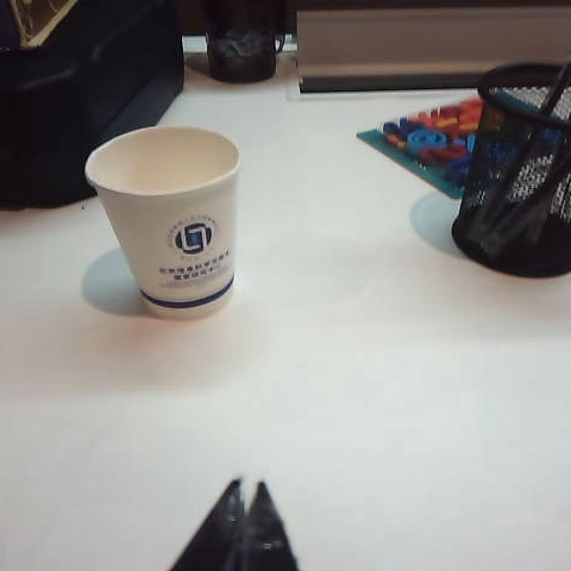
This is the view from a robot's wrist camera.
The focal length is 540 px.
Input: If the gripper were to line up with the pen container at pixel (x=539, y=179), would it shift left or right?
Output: Right.
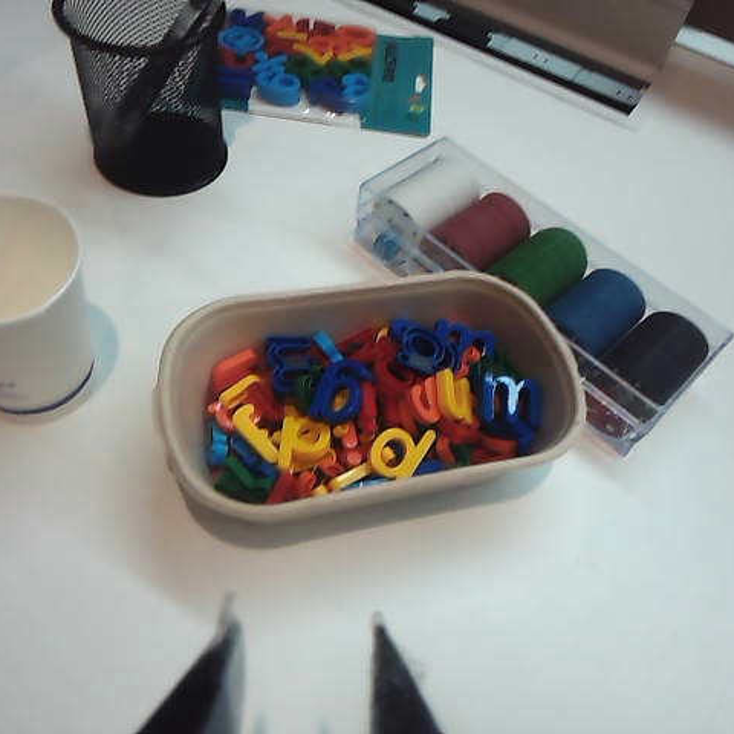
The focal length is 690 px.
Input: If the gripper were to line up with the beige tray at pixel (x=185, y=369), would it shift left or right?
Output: Left.
